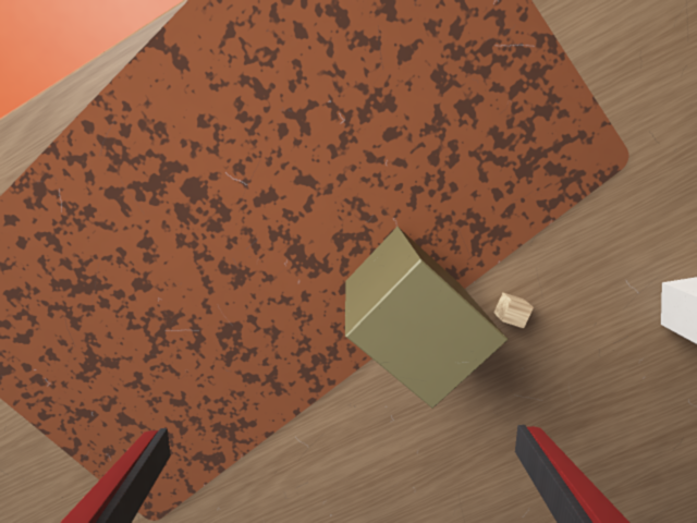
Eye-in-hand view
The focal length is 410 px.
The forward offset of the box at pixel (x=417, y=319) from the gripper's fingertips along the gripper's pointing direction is 3.8 inches.
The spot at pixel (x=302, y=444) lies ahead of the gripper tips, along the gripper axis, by 7.7 inches.
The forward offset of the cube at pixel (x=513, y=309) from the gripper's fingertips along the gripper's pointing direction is 6.9 inches.
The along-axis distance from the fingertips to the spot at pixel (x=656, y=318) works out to 7.5 inches.
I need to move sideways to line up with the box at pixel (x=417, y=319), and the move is 1.5 inches right.
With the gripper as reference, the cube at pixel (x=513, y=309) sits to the right.
